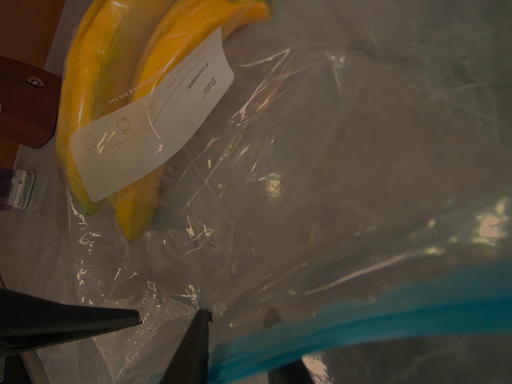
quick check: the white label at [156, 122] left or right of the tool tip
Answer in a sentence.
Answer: That's left.
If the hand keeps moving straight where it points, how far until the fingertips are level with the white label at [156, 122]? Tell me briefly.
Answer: Roughly 0.096 m.
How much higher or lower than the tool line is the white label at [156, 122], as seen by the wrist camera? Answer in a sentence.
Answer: I'd say 0.050 m up.
